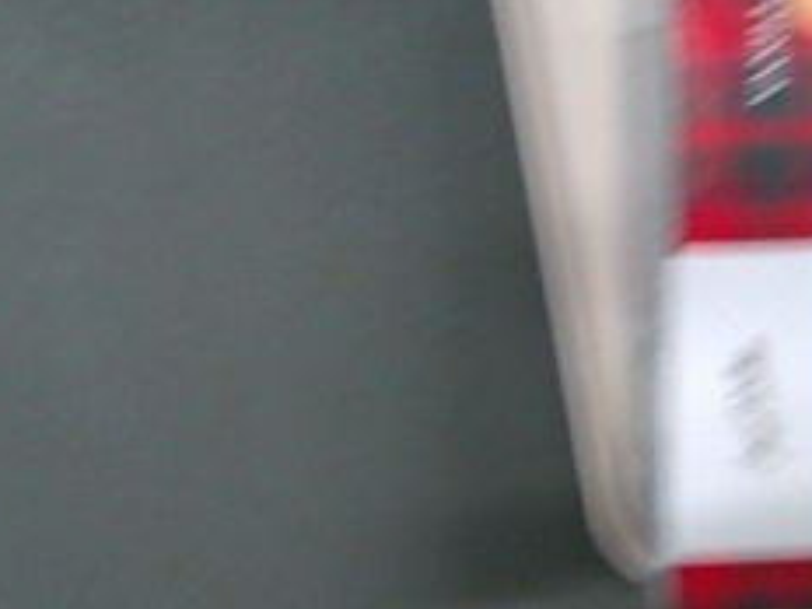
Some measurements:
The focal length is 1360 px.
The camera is 40.8 cm above the tabletop.
